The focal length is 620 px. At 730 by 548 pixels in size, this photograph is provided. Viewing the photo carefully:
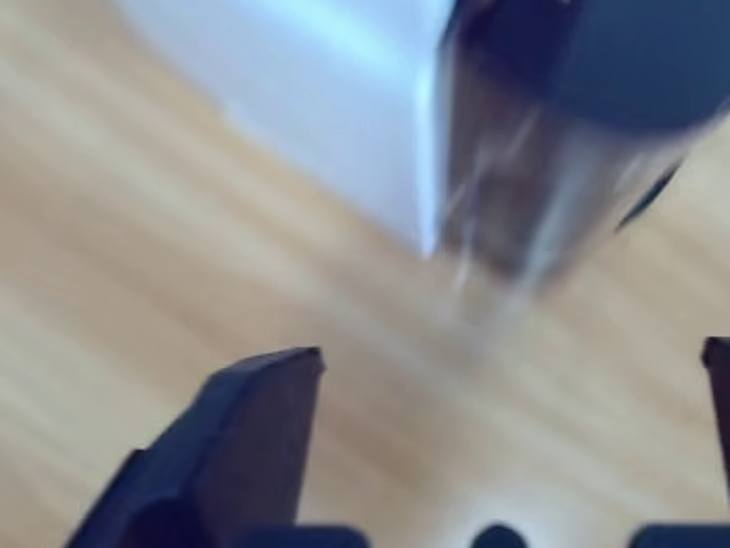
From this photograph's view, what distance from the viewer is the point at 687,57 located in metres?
0.154

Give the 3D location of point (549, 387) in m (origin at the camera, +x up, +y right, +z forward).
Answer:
(-0.056, 0.091, 0.300)

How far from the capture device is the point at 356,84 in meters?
0.202

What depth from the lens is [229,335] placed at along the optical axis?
32.1 centimetres

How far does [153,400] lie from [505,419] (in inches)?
6.64

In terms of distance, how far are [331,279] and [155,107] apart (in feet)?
0.397

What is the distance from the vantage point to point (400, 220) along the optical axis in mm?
295

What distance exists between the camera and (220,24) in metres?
0.240

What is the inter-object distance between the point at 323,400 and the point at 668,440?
0.578 ft

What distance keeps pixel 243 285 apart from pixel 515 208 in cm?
15.6

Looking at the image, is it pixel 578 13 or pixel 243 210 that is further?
pixel 243 210

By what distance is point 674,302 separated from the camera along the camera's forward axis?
12.00 inches

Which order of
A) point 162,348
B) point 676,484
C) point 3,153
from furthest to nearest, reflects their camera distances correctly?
point 3,153
point 162,348
point 676,484

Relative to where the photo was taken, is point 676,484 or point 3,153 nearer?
point 676,484

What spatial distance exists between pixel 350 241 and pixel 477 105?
16.0 centimetres

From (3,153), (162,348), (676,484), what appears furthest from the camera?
(3,153)

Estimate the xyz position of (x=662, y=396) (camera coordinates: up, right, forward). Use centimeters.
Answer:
(-6.0, 15.1, 29.3)

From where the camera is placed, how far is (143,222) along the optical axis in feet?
1.112

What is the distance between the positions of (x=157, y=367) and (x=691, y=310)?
0.269m

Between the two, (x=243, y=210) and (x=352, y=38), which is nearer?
(x=352, y=38)

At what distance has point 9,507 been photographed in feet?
1.016

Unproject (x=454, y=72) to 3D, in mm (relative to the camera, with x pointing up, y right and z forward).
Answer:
(52, 24, 171)

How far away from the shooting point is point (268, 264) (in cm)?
32.8
